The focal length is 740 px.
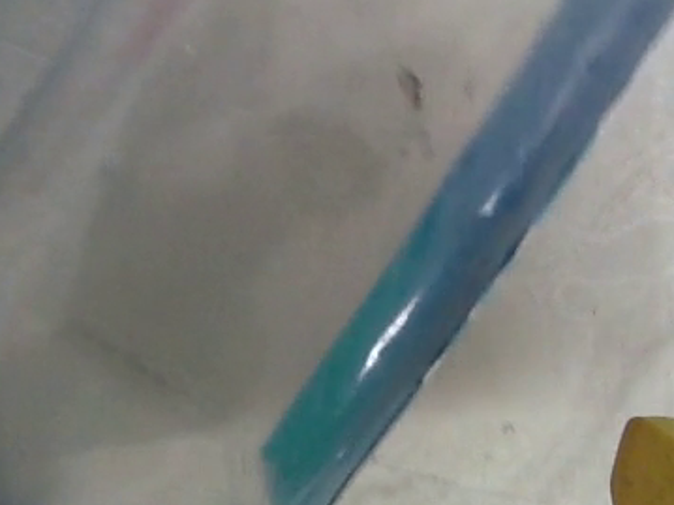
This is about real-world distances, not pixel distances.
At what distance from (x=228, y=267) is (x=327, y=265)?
1.7 cm

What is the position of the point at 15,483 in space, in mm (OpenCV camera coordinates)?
(-52, 38, 118)

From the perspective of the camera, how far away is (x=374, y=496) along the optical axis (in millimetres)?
131

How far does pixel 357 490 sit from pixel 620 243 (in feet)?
0.208

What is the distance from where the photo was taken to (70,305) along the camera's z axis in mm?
119

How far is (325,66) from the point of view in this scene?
126 mm

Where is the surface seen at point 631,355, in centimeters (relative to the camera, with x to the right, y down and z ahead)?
(5.1, 1.8, 13.9)

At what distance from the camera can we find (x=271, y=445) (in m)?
0.127

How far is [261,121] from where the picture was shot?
0.124 metres

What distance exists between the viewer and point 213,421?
4.87 inches

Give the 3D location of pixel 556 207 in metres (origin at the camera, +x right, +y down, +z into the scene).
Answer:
(0.039, -0.008, 0.136)

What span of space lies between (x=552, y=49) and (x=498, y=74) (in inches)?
0.44

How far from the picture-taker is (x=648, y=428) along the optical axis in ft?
0.306

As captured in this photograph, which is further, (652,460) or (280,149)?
(280,149)

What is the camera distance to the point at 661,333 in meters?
0.140

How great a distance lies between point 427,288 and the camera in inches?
5.15

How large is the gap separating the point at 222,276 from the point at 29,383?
0.119 ft

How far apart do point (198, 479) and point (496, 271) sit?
6.2 centimetres

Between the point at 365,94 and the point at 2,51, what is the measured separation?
0.063 metres

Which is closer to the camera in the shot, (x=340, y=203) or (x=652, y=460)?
(x=652, y=460)
